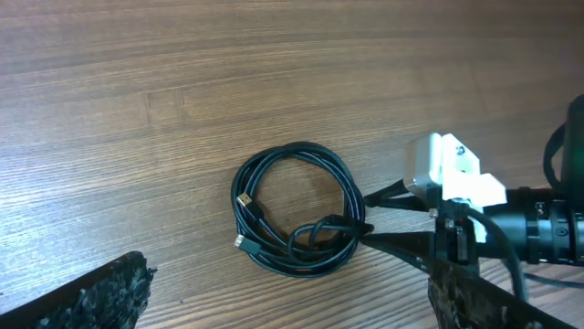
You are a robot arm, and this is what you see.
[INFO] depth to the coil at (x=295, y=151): 33.6 cm
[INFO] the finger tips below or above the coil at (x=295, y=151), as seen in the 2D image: below
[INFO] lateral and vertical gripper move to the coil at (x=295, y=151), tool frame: 0.3 cm right and 6.1 cm down
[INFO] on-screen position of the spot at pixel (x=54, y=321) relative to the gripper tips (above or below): below
